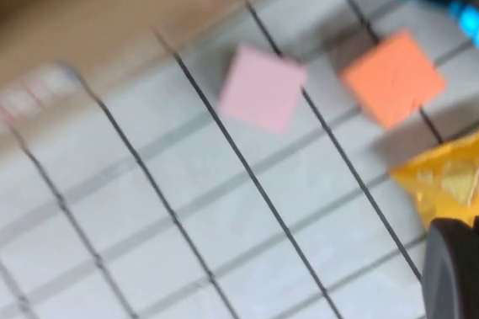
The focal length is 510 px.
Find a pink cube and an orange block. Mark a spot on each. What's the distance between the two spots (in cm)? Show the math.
Pink cube: at (261, 93), depth ~ 24.0 cm
Orange block: at (393, 78), depth ~ 24.2 cm
Offset across the image ~ 6.3 cm
Depth offset = 24.2 - 24.0 = 0.2 cm
Distance = sqrt(offset across the image**2 + depth offset**2) = sqrt(6.3**2 + 0.2**2) = 6.3 cm
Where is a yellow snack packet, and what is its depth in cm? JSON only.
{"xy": [472, 177], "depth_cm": 25.9}
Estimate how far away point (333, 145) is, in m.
0.277
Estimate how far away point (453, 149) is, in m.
0.261
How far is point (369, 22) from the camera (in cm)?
27.3
